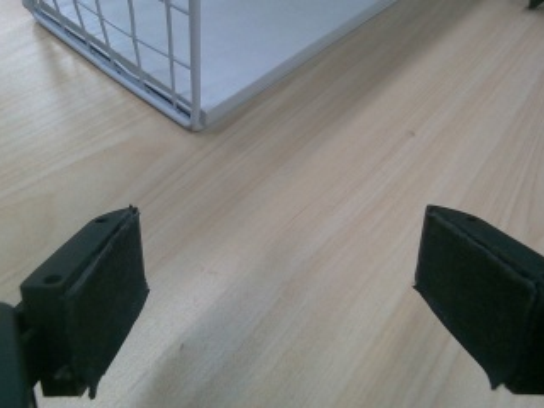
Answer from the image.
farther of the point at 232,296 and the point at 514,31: the point at 514,31
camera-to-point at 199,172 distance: 7.3 inches
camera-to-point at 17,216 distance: 6.1 inches
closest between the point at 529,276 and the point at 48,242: the point at 529,276
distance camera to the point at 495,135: 9.4 inches
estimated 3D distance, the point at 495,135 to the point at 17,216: 10.6 inches
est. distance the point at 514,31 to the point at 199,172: 12.2 inches
